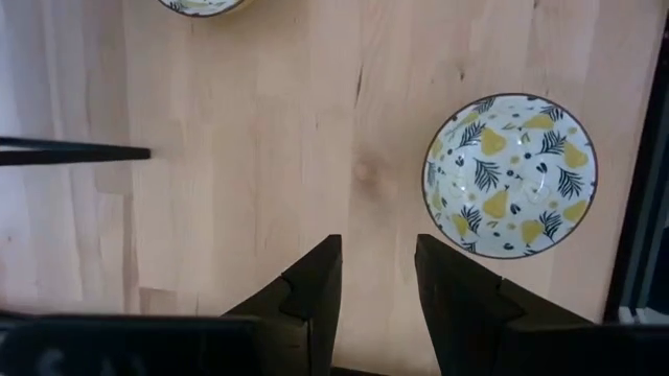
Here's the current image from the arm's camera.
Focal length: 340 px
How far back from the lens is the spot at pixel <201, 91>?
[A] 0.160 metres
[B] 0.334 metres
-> [B] 0.334 metres
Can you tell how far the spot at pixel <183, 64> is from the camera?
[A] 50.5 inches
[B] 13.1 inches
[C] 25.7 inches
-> [B] 13.1 inches
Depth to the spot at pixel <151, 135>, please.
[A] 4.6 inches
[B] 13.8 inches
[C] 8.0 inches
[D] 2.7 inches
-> [B] 13.8 inches
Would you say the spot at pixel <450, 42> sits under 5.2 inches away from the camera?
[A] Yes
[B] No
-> [B] No
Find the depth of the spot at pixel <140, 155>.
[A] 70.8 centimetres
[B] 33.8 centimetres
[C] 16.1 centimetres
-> [B] 33.8 centimetres
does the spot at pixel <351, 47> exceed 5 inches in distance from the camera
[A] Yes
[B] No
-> [A] Yes
